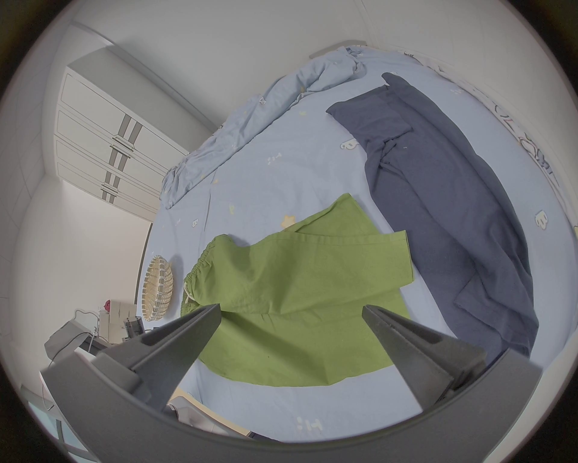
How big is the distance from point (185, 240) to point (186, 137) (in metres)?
1.123

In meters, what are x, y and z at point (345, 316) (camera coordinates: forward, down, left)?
(0.201, 0.122, -0.083)

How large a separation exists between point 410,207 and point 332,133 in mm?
277

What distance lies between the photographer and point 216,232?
456mm

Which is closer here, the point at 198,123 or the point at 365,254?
the point at 365,254

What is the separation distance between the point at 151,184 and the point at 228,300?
5.971ft

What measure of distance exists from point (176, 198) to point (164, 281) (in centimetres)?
58.2

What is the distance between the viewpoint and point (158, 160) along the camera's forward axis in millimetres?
1089

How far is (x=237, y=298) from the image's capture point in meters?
0.254

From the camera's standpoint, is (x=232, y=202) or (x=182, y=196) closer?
(x=232, y=202)

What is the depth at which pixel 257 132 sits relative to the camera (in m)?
0.572

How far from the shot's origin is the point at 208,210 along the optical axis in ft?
1.774

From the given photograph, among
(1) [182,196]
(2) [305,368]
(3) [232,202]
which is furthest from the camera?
(1) [182,196]

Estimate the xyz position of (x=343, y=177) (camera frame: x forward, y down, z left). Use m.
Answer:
(0.296, -0.109, -0.113)

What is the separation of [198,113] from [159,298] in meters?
1.684

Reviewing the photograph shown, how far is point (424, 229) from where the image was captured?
0.185 meters

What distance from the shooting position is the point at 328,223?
0.267 meters

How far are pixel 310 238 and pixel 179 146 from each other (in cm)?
141.2

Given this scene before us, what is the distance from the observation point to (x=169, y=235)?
0.698 meters

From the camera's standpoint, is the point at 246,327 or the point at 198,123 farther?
the point at 198,123

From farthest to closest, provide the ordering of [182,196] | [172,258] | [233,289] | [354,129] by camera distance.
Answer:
1. [182,196]
2. [172,258]
3. [354,129]
4. [233,289]

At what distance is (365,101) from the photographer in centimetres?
31.8

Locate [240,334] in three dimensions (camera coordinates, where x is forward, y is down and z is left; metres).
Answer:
(0.246, 0.187, 0.087)
